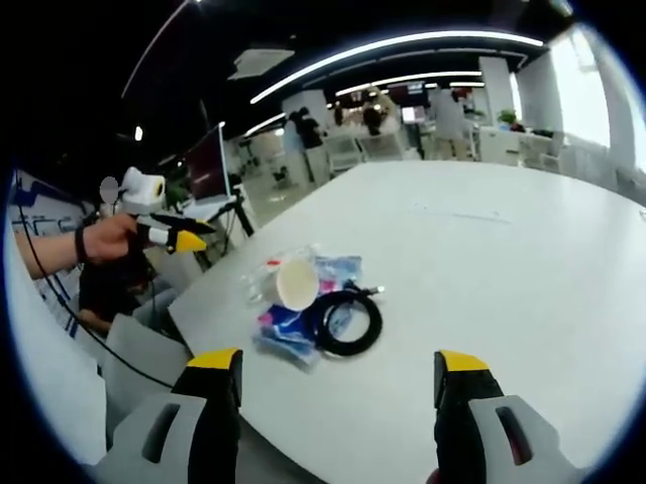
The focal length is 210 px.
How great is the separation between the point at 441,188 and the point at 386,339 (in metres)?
0.565

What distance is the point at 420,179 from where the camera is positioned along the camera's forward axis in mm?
724

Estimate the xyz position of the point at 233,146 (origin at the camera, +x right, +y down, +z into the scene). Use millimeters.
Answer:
(-2352, -2529, 4286)

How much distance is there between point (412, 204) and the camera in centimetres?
57.0

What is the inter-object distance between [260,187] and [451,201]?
14.540 feet

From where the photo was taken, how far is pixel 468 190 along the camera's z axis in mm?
559

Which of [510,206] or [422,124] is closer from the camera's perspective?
[510,206]

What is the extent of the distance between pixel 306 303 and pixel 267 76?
4.998 metres

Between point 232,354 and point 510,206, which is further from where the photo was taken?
point 510,206

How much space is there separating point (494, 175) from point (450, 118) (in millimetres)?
2043

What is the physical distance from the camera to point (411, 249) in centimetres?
40.4

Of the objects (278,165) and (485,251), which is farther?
(278,165)

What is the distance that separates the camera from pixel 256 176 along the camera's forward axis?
4385 millimetres

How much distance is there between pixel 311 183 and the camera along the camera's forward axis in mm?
3901

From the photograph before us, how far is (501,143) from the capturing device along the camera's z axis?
1979 millimetres

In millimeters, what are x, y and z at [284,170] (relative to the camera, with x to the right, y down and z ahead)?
(-974, -1659, 4072)

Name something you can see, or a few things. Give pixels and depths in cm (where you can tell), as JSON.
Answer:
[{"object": "cup", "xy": [293, 284], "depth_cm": 28.6}, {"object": "grey chair", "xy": [141, 358]}]

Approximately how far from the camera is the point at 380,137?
189.8 centimetres
